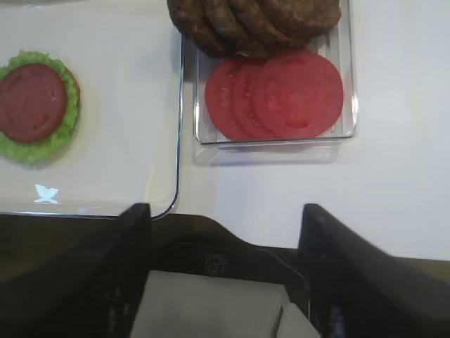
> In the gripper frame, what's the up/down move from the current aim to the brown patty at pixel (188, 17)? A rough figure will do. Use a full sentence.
The TCP, moving up or down in the tool frame to center on the brown patty at pixel (188, 17), needs to go 3 in up.
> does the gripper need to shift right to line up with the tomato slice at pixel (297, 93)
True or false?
true
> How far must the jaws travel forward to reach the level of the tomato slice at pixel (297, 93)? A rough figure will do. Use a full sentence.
The along-axis distance from the fingertips to the tomato slice at pixel (297, 93) works out to 8 in.
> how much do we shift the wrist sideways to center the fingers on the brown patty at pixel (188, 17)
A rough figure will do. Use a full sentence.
Lining my fingers up with the brown patty at pixel (188, 17) takes a sideways move of 1 in left.
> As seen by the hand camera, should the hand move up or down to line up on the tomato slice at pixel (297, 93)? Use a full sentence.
Aiming the end effector at the tomato slice at pixel (297, 93) requires, in the camera image, a move up.
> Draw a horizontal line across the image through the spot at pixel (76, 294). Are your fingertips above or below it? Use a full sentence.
The fingertips appear above the spot at pixel (76, 294) in the image.
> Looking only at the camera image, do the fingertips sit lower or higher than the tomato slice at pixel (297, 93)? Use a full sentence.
The fingertips are lower in the camera image.
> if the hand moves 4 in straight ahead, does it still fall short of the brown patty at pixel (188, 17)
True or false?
true
